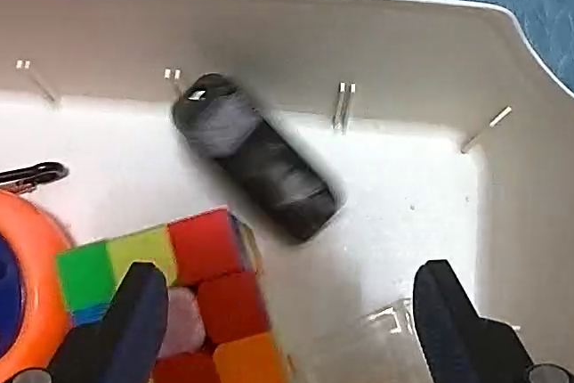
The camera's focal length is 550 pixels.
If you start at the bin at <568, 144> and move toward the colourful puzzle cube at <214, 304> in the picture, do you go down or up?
down
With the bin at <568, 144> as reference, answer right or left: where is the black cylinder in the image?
left
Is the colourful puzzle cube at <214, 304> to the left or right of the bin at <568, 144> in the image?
left
